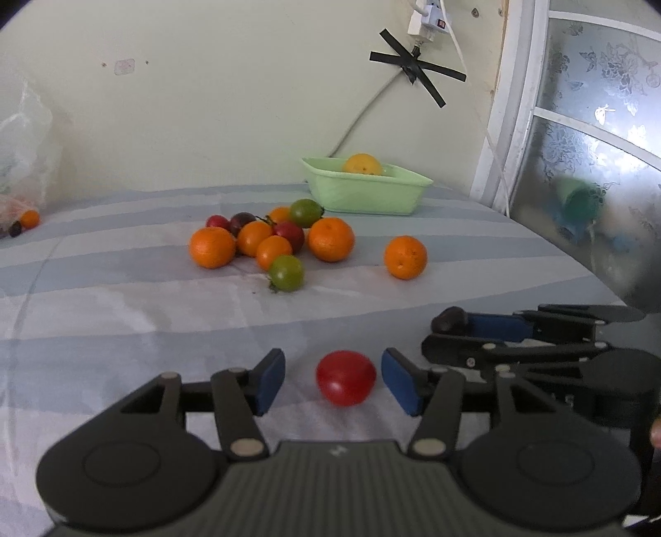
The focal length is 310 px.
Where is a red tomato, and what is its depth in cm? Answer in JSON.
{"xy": [345, 377], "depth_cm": 14.1}
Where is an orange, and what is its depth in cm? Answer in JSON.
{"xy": [362, 164], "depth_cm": 45.8}
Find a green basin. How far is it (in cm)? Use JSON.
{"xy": [365, 190], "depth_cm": 37.5}
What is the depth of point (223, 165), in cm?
46.7
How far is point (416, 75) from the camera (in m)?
0.482
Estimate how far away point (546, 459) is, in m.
0.046
